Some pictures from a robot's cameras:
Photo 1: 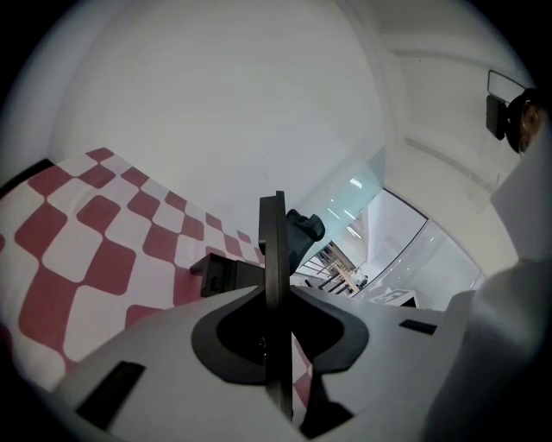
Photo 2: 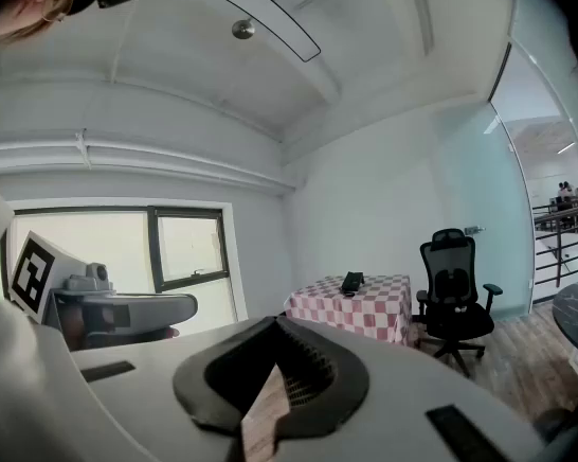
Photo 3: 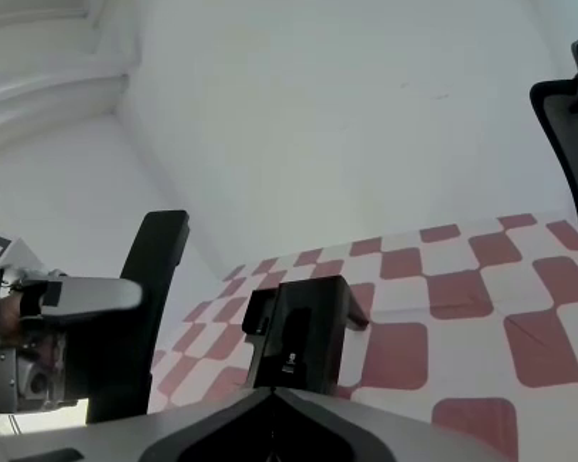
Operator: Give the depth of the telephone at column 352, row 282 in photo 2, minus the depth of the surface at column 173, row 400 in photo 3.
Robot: 88.7 cm
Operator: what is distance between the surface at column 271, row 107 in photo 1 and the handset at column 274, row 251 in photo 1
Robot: approx. 99.8 cm
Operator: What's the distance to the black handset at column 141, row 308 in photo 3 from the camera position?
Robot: approx. 13.0 cm
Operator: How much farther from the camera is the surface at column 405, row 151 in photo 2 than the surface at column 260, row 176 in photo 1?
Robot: 57.7 cm
